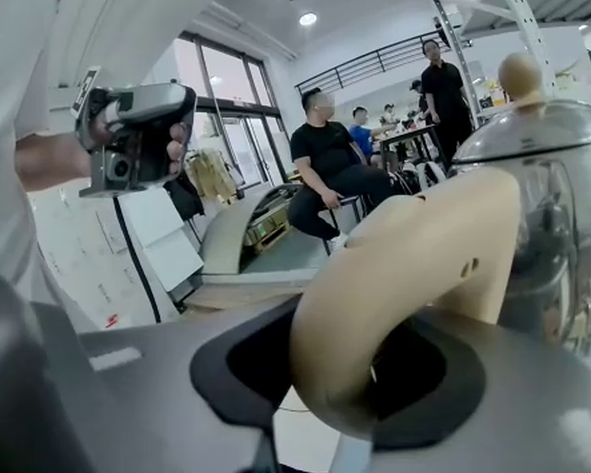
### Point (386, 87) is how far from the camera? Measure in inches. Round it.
approx. 187 in

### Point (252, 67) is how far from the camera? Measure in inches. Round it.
approx. 192 in

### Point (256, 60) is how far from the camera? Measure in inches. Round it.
approx. 195 in

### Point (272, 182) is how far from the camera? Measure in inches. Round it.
approx. 205 in

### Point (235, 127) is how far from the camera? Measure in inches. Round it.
approx. 171 in

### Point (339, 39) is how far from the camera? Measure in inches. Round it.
approx. 176 in

